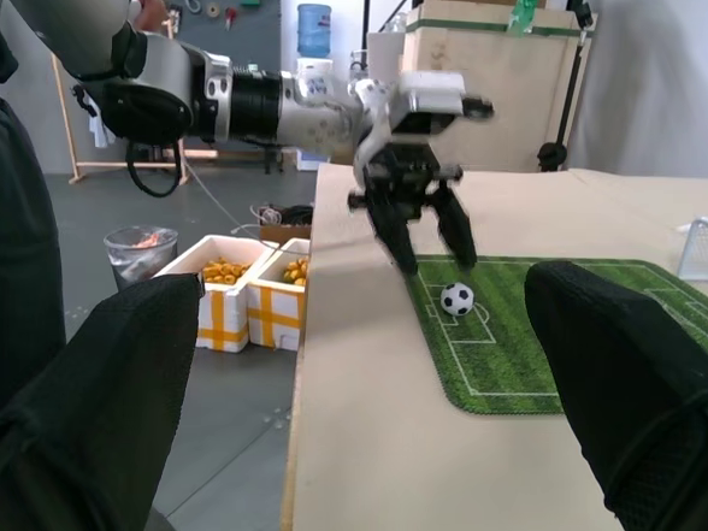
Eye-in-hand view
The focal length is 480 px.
Query: Which one's nearer, pixel (423,369) or the ball at (458,299)?
Result: Pixel (423,369)
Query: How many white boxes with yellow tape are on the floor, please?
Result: Two boxes.
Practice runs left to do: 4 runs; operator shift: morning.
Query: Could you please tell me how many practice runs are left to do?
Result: There are 4 runs left to do.
Query: Where along the depth axis is pixel (129,293), counting from the camera?
Result: 3.0 inches
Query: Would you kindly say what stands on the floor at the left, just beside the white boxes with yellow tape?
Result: It is a waste bin with a plastic liner.
Query: How far is pixel (129,71) away from the ball at (458,299)?
Result: 10.2 inches
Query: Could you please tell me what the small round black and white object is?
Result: A soccer ball.
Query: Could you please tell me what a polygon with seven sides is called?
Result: A polygon with seven sides is called a heptagon.
